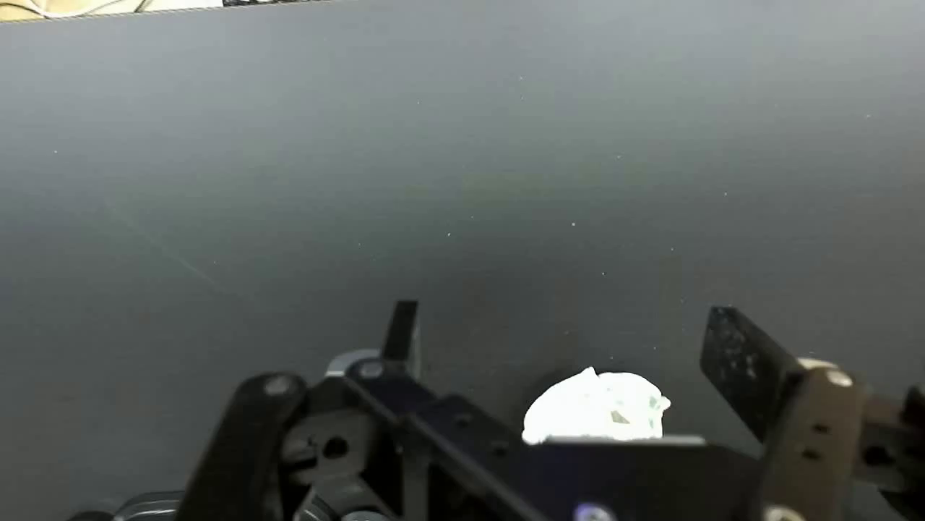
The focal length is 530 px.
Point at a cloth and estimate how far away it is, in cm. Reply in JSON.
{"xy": [597, 405], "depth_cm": 48.3}
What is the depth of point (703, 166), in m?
0.494
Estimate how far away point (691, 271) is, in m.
0.527
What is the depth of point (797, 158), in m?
0.491
